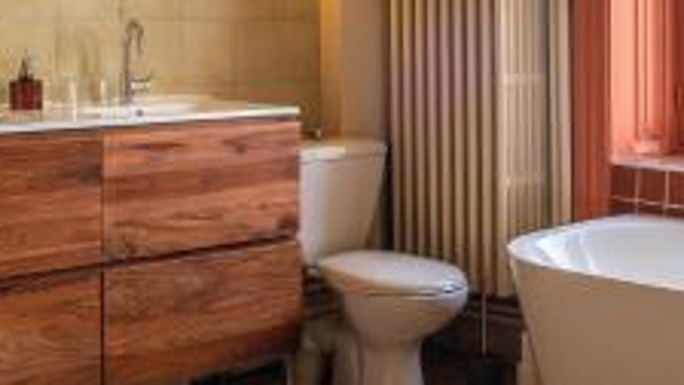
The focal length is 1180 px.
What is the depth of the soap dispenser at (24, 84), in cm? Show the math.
Endpoints: (26, 57), (26, 111)
Real size ≈ 13.4 cm
Size in the image = 111 - 57 = 54 px
Depth = focal length * real size / size in the image = 1180 * 13.4 / 54 = 292.8 cm
